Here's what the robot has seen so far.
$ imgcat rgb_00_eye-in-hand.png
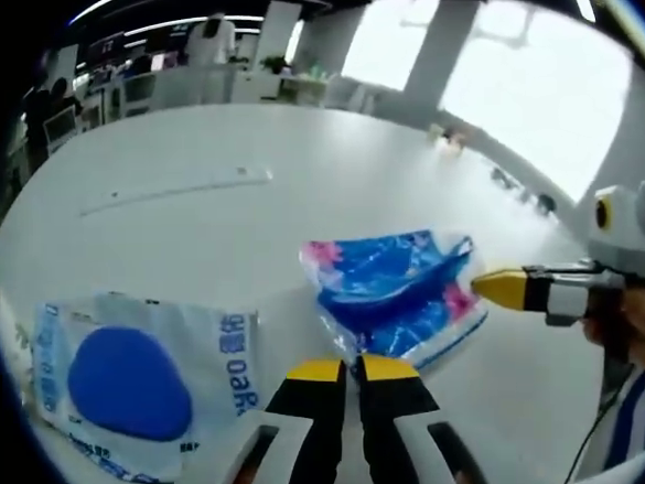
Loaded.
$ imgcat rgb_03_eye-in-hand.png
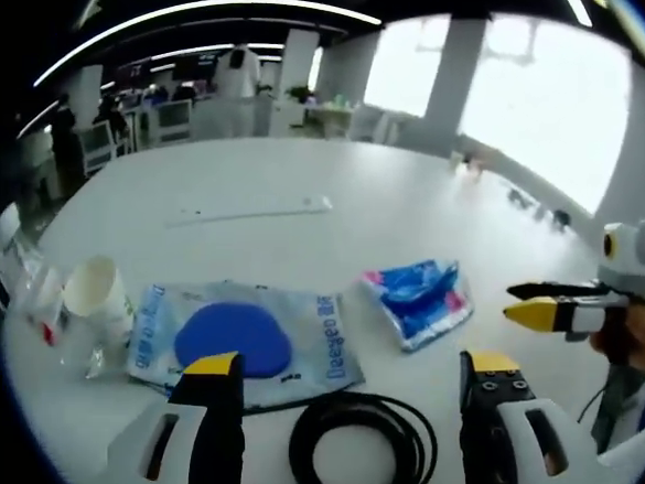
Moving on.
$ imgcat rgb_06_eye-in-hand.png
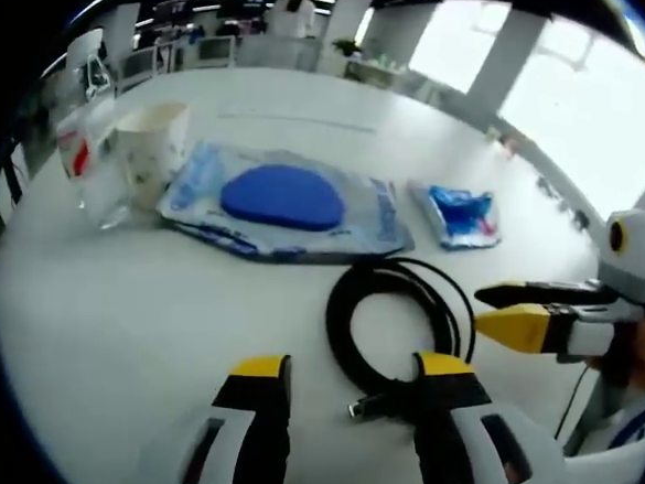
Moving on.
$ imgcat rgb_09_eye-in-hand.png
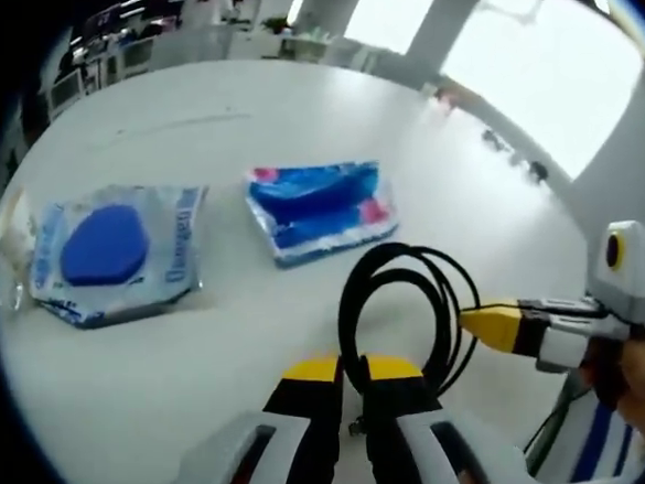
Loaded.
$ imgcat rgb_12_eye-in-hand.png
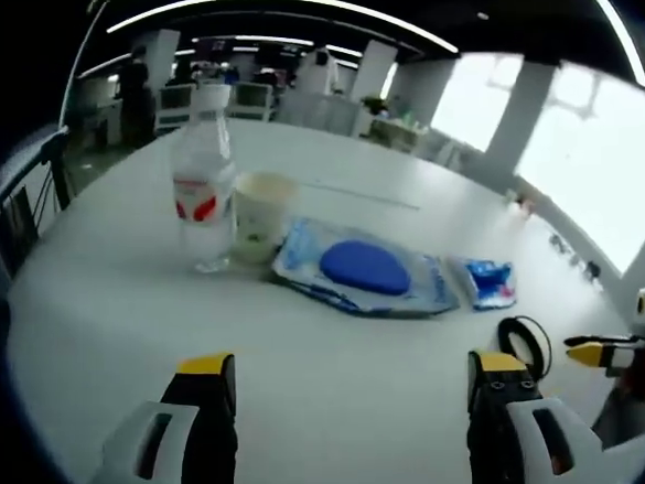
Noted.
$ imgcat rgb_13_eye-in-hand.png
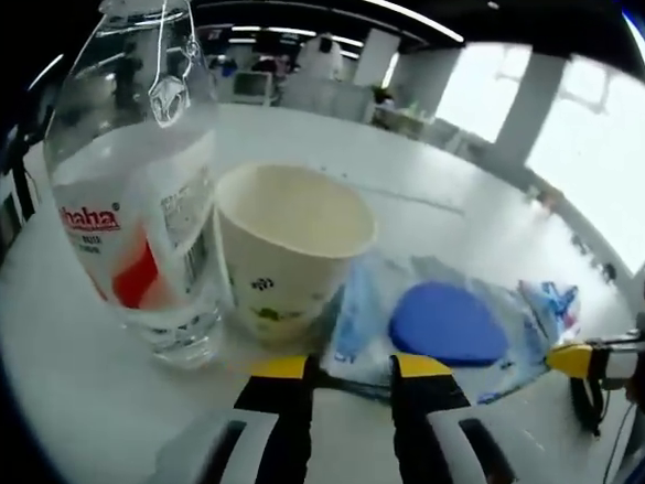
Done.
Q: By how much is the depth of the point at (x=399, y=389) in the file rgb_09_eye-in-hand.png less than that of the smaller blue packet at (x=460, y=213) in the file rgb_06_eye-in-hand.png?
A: 0.180 metres
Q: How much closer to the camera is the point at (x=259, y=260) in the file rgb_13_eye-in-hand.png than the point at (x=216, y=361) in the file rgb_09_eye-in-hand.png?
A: 0.044 metres
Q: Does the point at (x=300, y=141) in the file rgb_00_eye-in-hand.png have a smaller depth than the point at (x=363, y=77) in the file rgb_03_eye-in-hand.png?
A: yes
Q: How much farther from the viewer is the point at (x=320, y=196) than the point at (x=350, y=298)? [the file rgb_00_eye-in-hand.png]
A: 0.180 metres
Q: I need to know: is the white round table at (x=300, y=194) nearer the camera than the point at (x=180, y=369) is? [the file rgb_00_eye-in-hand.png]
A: no
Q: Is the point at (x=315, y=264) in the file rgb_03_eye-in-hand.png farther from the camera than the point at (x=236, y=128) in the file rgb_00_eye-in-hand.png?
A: no
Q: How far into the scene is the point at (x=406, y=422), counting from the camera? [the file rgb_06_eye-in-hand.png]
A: 0.109 metres
